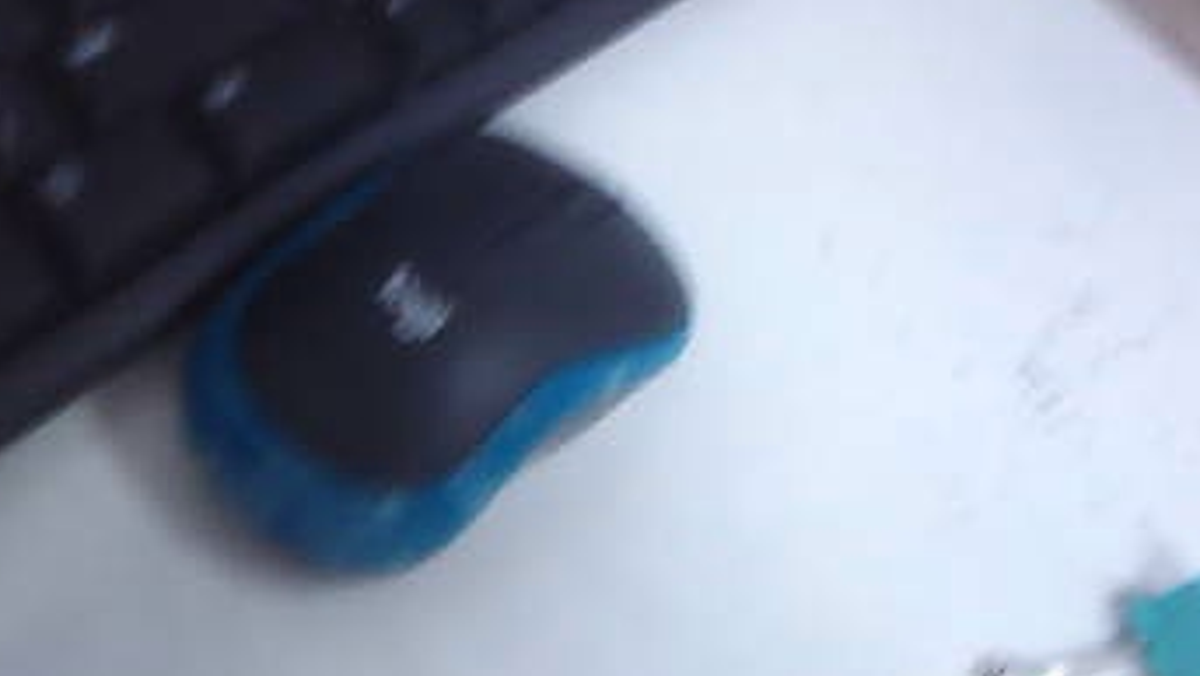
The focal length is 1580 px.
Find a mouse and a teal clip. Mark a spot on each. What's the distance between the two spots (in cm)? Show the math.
Mouse: pixel (474, 299), depth ≈ 24.6 cm
Teal clip: pixel (1180, 667), depth ≈ 27.8 cm
Difference across the image ≈ 13.8 cm
Depth difference = 27.8 − 24.6 = 3.2 cm
Total distance = √(difference across the image² + depth difference²) = √(13.8² + 3.2²) = 14.2 cm
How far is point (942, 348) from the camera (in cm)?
30.9
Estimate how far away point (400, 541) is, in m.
0.245
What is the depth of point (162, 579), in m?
0.254
